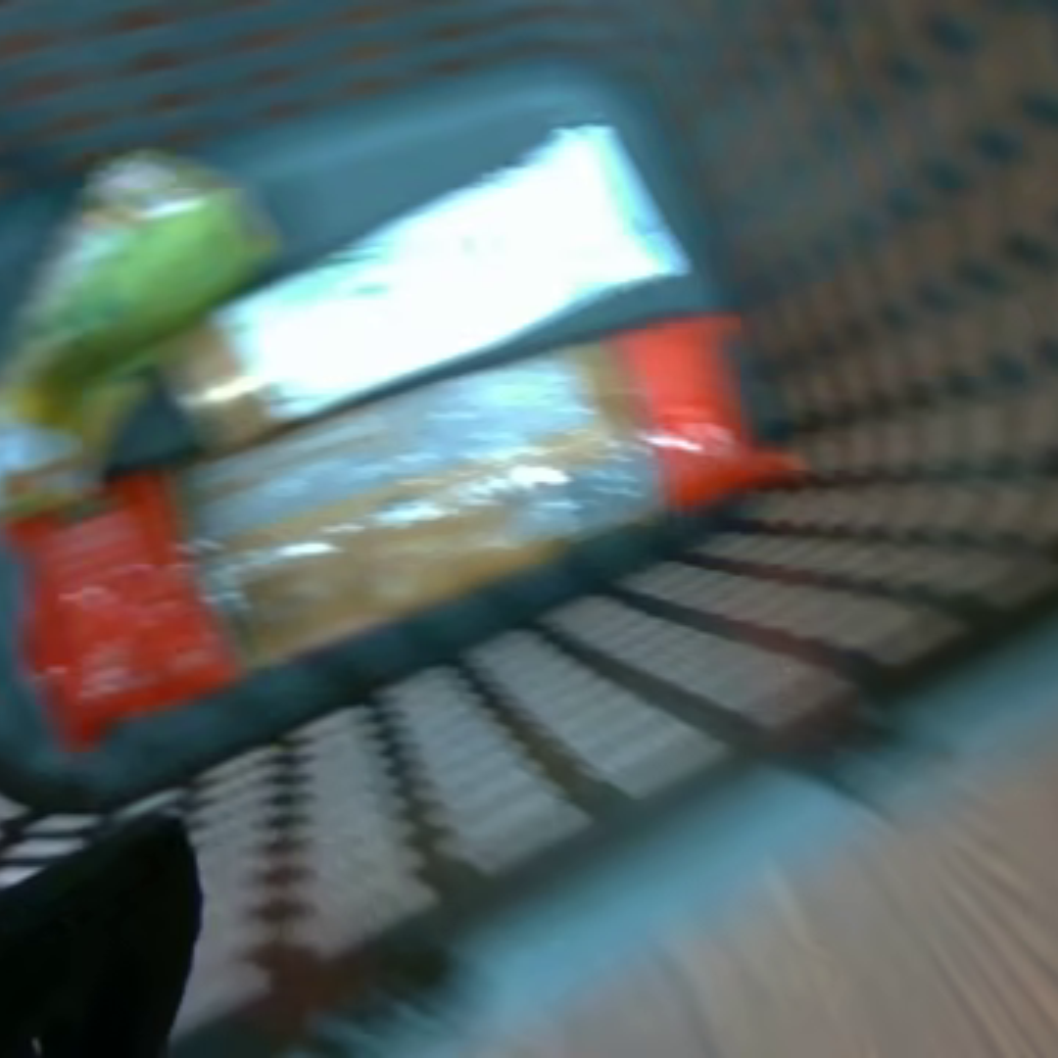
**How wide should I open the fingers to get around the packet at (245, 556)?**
8.4 centimetres

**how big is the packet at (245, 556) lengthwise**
29.8 centimetres

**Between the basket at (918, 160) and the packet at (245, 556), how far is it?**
27.9 centimetres

